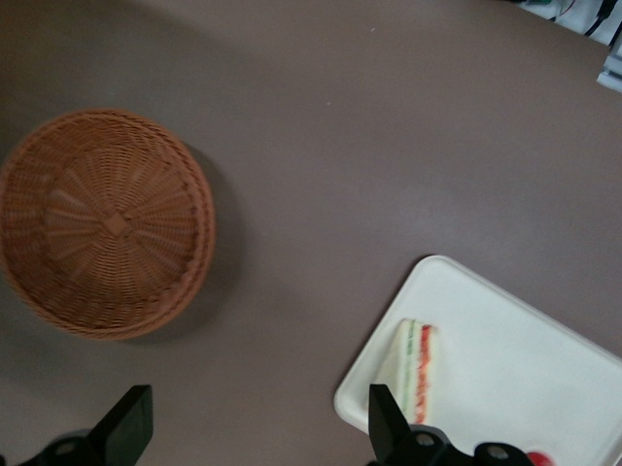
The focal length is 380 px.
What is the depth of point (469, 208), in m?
0.503
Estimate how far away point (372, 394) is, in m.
0.139
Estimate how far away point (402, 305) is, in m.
0.511
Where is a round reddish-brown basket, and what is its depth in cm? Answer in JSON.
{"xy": [109, 223], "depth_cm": 50.9}
